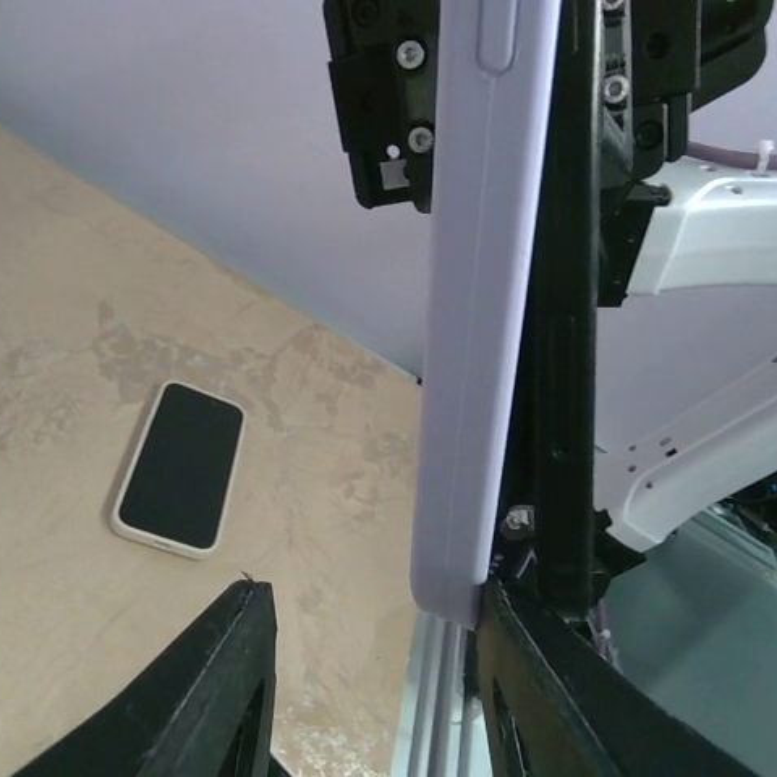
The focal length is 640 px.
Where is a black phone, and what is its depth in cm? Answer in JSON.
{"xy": [172, 502], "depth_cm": 44.8}
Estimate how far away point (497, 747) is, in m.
0.09
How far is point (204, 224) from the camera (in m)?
0.74
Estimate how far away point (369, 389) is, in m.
0.68
